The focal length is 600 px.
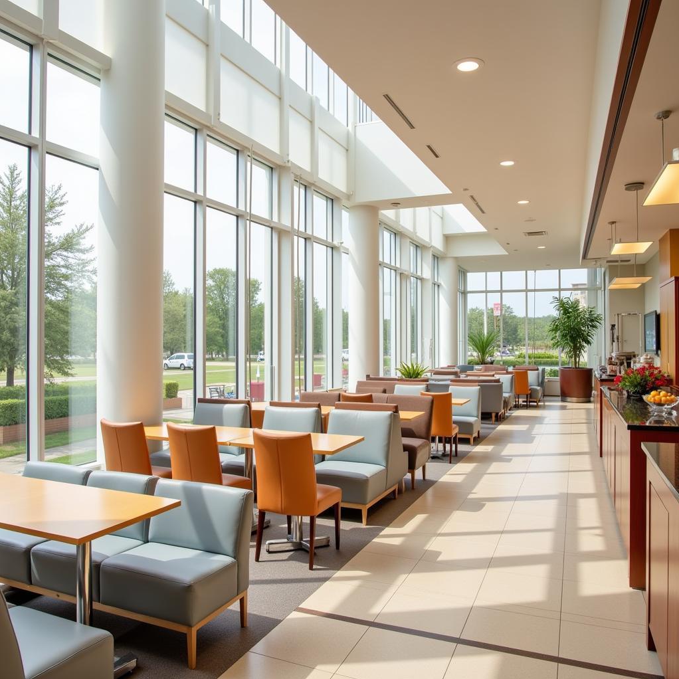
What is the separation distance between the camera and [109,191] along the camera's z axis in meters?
5.55

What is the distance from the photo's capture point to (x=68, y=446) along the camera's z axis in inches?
217

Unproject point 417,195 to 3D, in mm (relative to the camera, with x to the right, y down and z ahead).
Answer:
(1350, -2486, 10343)

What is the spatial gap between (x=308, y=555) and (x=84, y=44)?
15.7ft

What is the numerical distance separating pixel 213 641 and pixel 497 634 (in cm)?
150

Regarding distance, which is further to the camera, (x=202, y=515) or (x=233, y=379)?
(x=233, y=379)

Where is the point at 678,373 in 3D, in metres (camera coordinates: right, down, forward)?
(4.87, 0.49, 8.61)

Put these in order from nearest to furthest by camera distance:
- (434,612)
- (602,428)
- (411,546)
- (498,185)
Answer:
(434,612) < (411,546) < (602,428) < (498,185)

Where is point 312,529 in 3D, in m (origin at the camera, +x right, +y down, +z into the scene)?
(-0.19, 1.32, 4.17)

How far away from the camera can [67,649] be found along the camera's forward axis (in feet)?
7.50

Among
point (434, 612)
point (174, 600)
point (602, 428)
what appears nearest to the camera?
point (174, 600)

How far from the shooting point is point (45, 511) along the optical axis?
9.11 feet

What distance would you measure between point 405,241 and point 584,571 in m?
10.8

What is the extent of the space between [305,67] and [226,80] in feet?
8.03

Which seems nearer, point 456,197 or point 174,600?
point 174,600

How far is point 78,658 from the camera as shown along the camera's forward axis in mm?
2285

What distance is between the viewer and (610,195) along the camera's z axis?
22.3 feet

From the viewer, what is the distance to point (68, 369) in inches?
217

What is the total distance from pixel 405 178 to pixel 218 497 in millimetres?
8239

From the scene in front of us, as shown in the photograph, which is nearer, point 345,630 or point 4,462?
point 345,630

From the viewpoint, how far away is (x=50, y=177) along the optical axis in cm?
534

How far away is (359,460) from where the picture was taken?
18.6 ft

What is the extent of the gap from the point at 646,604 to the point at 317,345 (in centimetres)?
750
